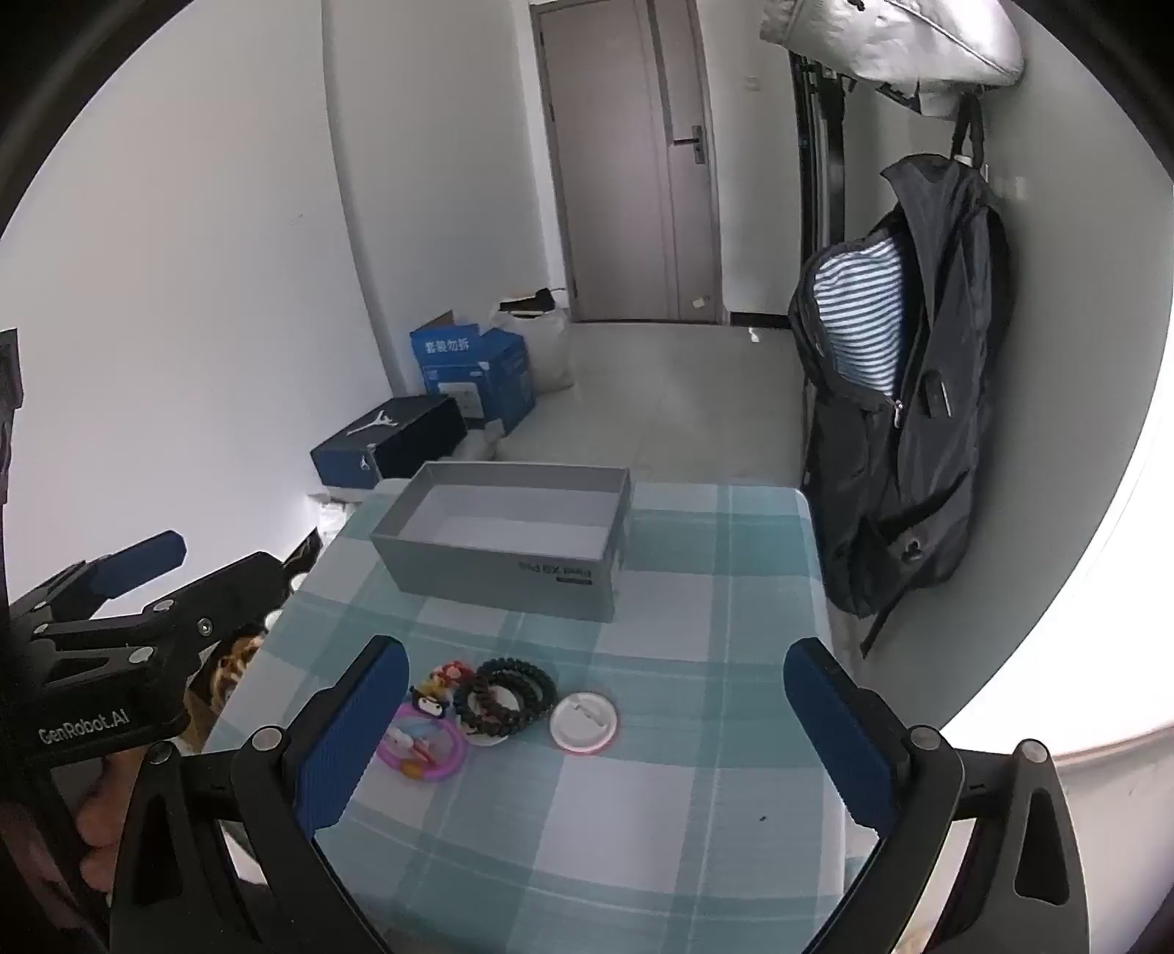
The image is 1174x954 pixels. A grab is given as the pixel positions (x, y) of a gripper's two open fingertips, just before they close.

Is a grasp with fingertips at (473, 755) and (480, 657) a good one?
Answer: Yes

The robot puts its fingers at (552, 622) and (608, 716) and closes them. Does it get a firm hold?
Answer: No

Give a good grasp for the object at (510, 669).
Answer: [[478, 660], [481, 758]]

